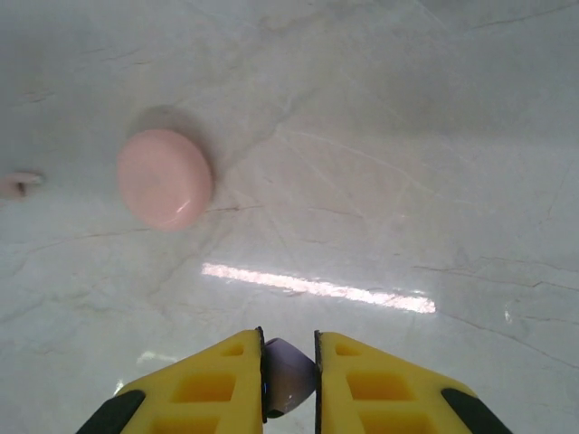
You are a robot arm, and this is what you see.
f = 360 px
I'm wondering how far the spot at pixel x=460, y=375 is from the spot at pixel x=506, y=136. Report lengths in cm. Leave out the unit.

11.4

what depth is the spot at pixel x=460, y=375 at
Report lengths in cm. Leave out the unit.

17.2

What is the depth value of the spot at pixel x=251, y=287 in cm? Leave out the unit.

19.1

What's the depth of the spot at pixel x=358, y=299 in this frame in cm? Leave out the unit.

17.5

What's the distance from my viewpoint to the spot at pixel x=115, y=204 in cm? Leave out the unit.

20.1

